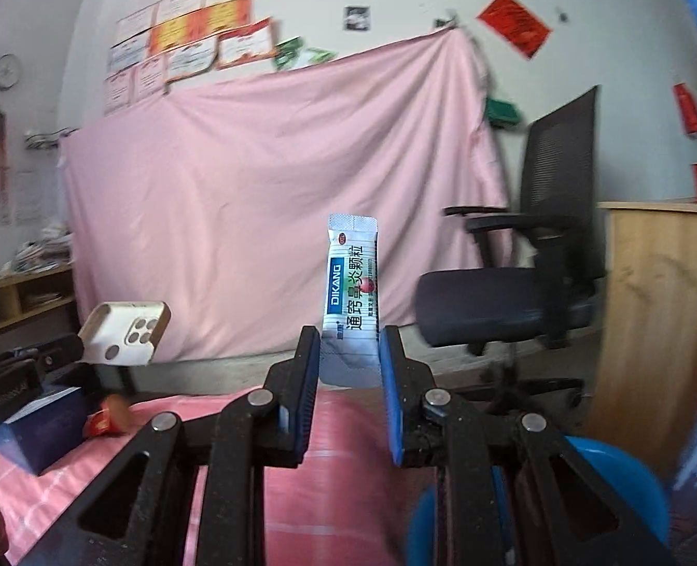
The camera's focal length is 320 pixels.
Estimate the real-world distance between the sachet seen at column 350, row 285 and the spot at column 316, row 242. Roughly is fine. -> 103 cm
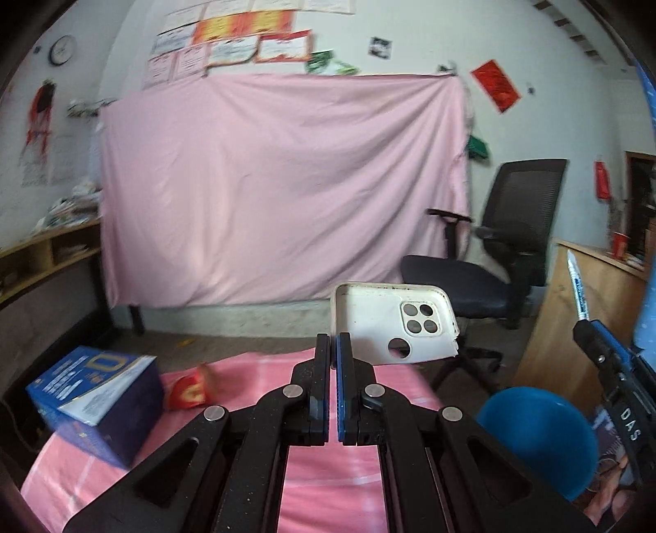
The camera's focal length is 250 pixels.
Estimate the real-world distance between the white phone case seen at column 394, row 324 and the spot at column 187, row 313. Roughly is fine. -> 134 cm
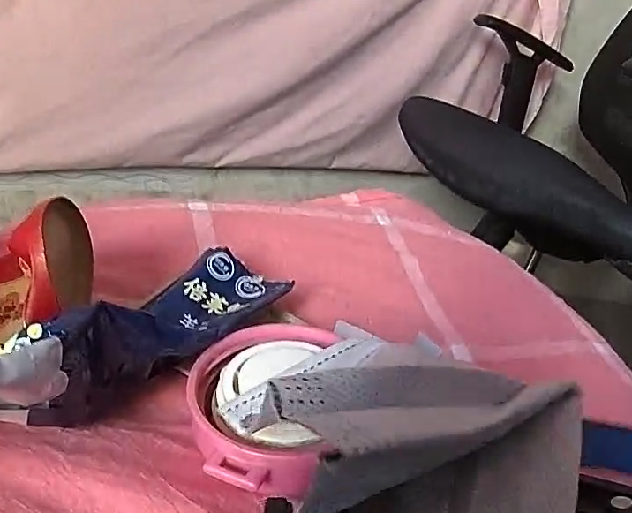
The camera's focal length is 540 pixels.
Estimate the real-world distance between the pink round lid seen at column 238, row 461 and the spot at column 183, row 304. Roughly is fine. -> 7 cm
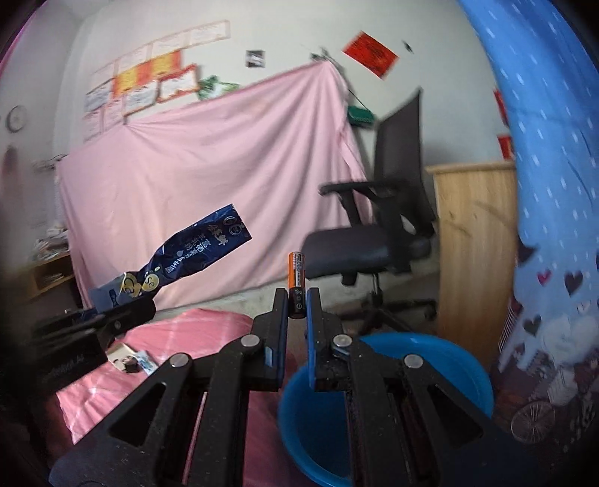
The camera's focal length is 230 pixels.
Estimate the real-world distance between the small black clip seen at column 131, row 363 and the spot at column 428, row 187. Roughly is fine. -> 85 cm
